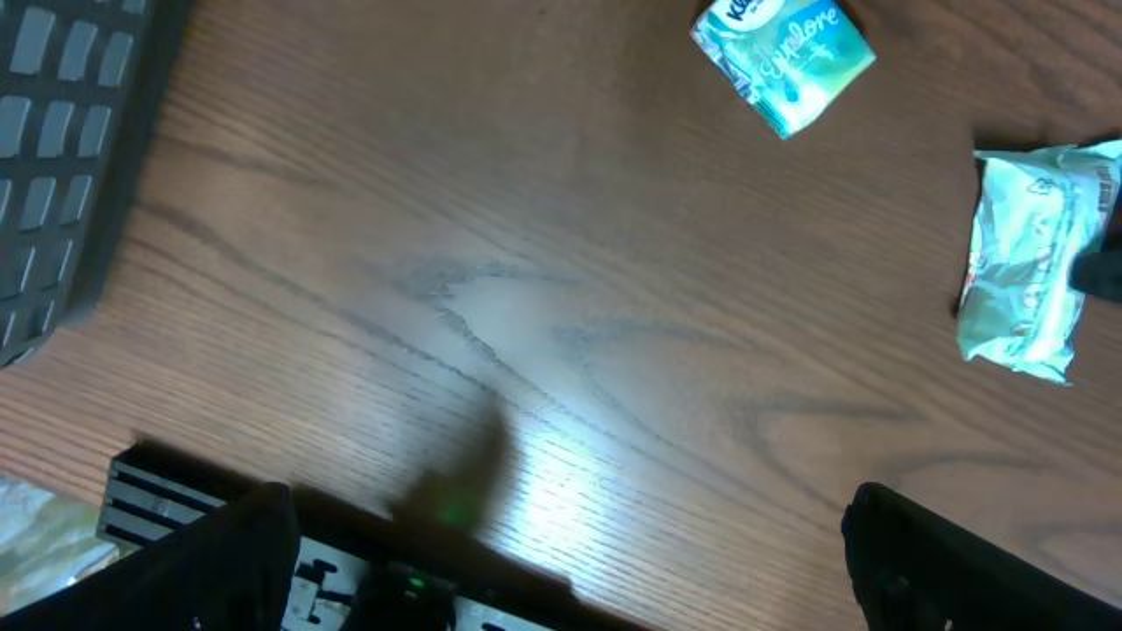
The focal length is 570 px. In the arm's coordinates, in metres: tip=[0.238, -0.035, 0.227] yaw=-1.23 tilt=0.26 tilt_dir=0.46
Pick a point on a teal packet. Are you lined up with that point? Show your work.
Teal packet: at (1049, 186)
Spot straight below the gripper: (575, 294)
Error right in the picture ≈ 0.250 m
Error up in the picture ≈ 0.065 m
Picture right, in the arm's axes = (cos(yaw), sin(yaw)) = (cos(-1.23), sin(-1.23)) = (0.334, -0.942)
Picture up, in the arm's axes = (-sin(yaw), cos(yaw)) = (0.942, 0.334)
Move = error right * picture right + error up * picture up = 0.250 * (0.334, -0.942) + 0.065 * (0.942, 0.334) = (0.145, -0.214) m
Target = tip + move = (0.238, -0.035) + (0.145, -0.214) = (0.383, -0.249) m
Distance to move = sqrt(0.145^2 + (-0.214)^2) = 0.258 m
Lined up (within 0.02 m)? 0.258 >= 0.02, so no
